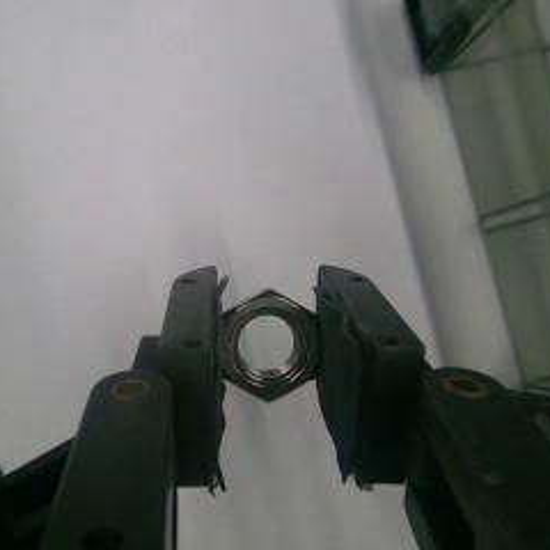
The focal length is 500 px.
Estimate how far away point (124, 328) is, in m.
0.140
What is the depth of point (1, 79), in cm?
14.2
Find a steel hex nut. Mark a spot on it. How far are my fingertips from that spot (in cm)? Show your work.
Where the fingertips would meet: pixel (263, 303), depth ≈ 11.2 cm
Steel hex nut: pixel (269, 383), depth ≈ 8.8 cm
Forward = object depth - fingertip depth = 8.8 - 11.2 = -2.4 cm
Right of the fingertips ≈ -0.1 cm
Down from the fingertips ≈ 1.3 cm
Total distance = √(forward² + right² + down²) = √((-2.4)² + (-0.1)² + 1.3²) = 2.7 cm
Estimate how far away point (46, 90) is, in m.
0.142
